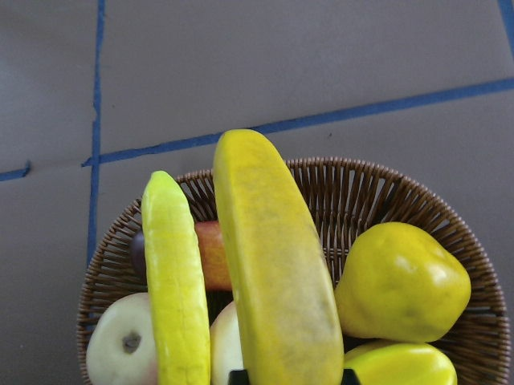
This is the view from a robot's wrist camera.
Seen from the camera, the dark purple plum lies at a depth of 294 mm.
